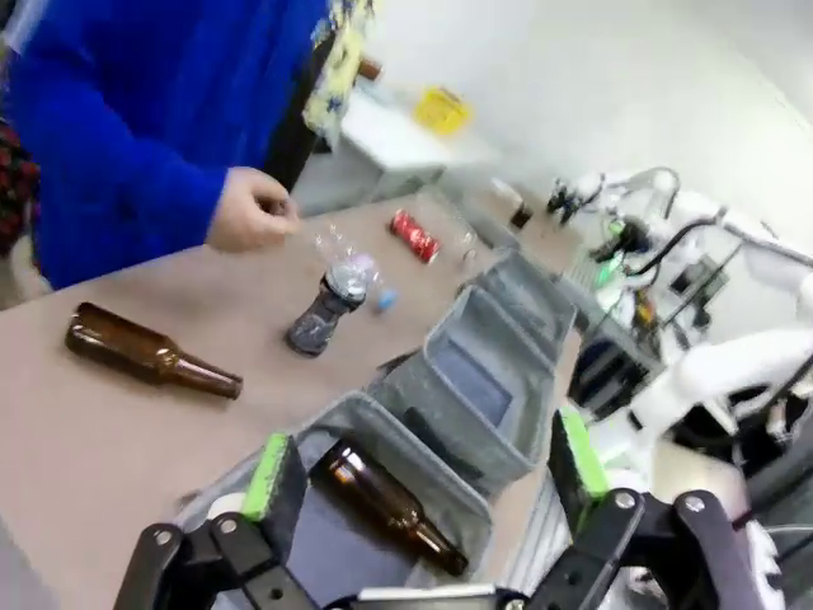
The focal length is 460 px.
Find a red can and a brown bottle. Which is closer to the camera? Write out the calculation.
Red can: pixel (404, 225), depth ≈ 96.7 cm
Brown bottle: pixel (99, 336), depth ≈ 38.6 cm
Depths: 38.6 < 96.7
Answer: brown bottle
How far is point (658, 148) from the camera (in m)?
2.76
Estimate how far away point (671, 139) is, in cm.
270.3
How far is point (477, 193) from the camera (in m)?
2.13
